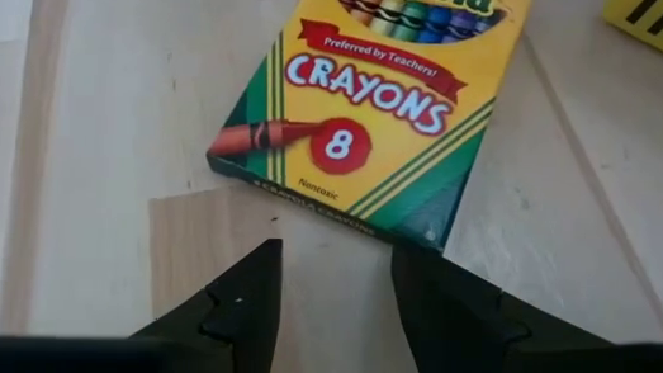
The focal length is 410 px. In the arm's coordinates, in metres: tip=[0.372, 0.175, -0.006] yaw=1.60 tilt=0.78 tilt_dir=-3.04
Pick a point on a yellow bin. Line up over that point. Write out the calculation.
Yellow bin: at (656, 6)
Where the gripper would land: (339, 260)
Error right in the picture ≈ 0.102 m
Error up in the picture ≈ 0.075 m
Picture right, in the arm's axes = (cos(yaw), sin(yaw)) = (cos(1.60), sin(1.60)) = (-0.029, 1.000)
Picture up, in the arm's axes = (-sin(yaw), cos(yaw)) = (-1.000, -0.029)
Move = error right × picture right + error up × picture up = 0.102 × (-0.029, 1.000) + 0.075 × (-1.000, -0.029) = (-0.078, 0.100) m
Target = tip + move = (0.372, 0.175) + (-0.078, 0.100) = (0.294, 0.275) m
Distance to move = √((-0.078)² + 0.100²) = 0.127 m
Lined up before moving (within 0.02 m)? 0.127 ≥ 0.02, so no
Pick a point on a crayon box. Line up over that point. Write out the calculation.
Crayon box: at (354, 130)
Where the gripper would land: (339, 260)
Error right in the picture ≈ 0.005 m
Error up in the picture ≈ 0.036 m
Picture right, in the arm's axes = (cos(yaw), sin(yaw)) = (cos(1.60), sin(1.60)) = (-0.029, 1.000)
Picture up, in the arm's axes = (-sin(yaw), cos(yaw)) = (-1.000, -0.029)
Move = error right × picture right + error up × picture up = 0.005 × (-0.029, 1.000) + 0.036 × (-1.000, -0.029) = (-0.036, 0.004) m
Target = tip + move = (0.372, 0.175) + (-0.036, 0.004) = (0.336, 0.179) m
Distance to move = √((-0.036)² + 0.004²) = 0.036 m
Lined up before moving (within 0.02 m)? 0.036 ≥ 0.02, so no
